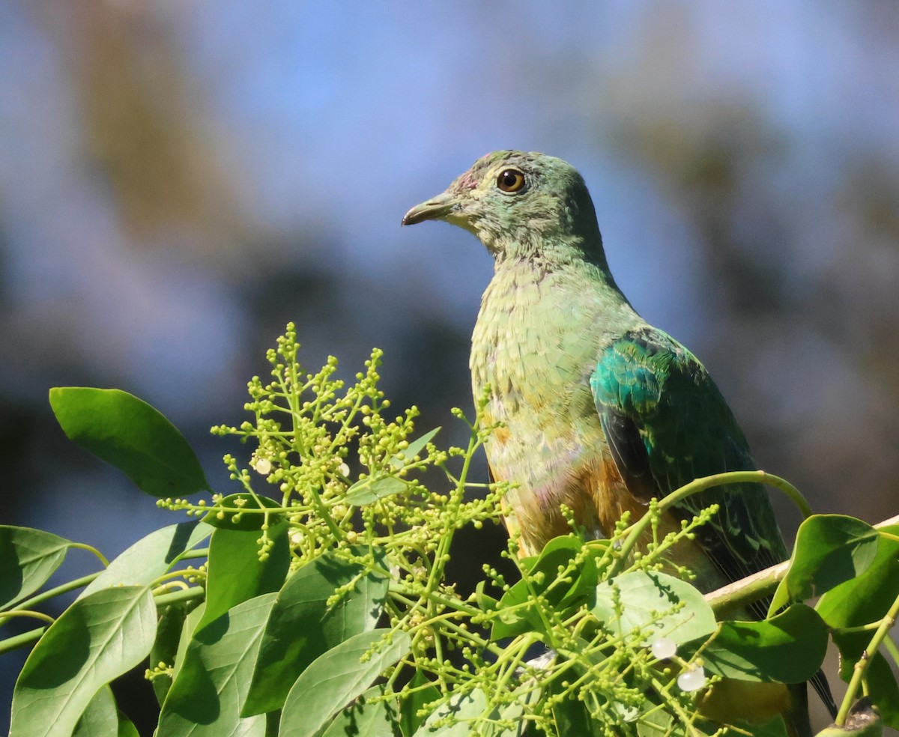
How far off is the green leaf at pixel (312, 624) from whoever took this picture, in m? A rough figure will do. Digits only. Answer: 0.40
